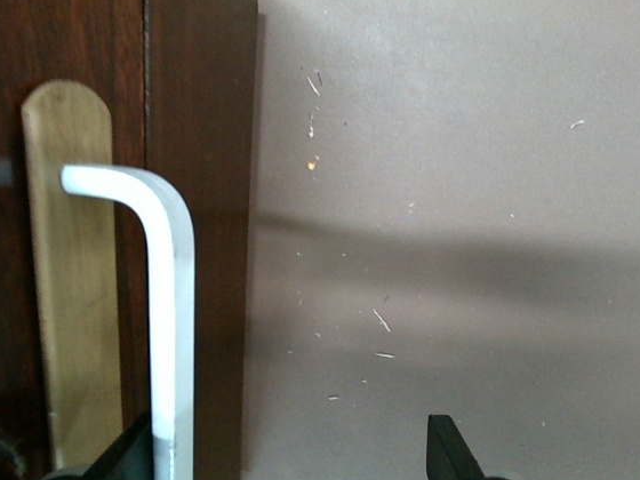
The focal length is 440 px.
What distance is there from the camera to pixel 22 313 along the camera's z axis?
0.119 meters

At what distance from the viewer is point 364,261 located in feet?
0.871

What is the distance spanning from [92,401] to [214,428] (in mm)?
127

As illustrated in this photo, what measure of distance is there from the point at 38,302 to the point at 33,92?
0.184ft

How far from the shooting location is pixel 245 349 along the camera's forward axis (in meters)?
0.294

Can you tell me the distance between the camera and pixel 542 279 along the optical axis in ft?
0.802

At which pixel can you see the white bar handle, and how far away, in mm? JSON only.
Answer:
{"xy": [170, 321], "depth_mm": 125}

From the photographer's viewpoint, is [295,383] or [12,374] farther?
[295,383]

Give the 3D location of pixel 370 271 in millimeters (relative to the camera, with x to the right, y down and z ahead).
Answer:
(31, 19, 266)

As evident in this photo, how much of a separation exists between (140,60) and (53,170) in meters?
0.055

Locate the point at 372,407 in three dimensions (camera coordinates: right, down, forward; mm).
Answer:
(34, 109, 283)

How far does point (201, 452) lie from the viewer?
240 mm

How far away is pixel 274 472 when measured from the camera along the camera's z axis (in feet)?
1.018

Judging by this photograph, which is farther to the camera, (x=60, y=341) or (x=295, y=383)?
(x=295, y=383)

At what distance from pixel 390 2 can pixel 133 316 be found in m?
0.199

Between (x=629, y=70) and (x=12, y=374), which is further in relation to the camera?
(x=629, y=70)

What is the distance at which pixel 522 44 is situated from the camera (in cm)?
22.5

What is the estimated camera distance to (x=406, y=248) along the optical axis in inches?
10.17
